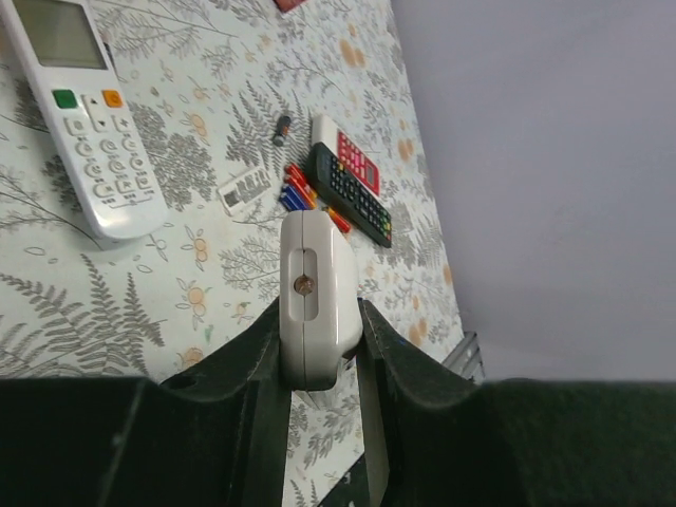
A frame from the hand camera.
### Pixel (x=426, y=102) is less than 2000 millimetres from camera, true? True or false?
true

### what depth is pixel (x=620, y=348) at
The camera is 690 millimetres from pixel (x=620, y=348).

### Estimate how far from the lens pixel (x=161, y=58) is.
Pixel (x=161, y=58) sits about 291 millimetres away.

### Depth estimate for pixel (x=221, y=44), please.
Depth: 348 millimetres.

### For pixel (x=584, y=230) and pixel (x=228, y=329), how much farther from the camera is the first?
Estimated 397 millimetres.

### Is pixel (x=390, y=333) more distant from the camera than 220 millimetres? True or false?
false

### What's the as-the-crow-flies distance from pixel (x=584, y=230) to pixel (x=426, y=102)?
Around 372 millimetres, point to point.

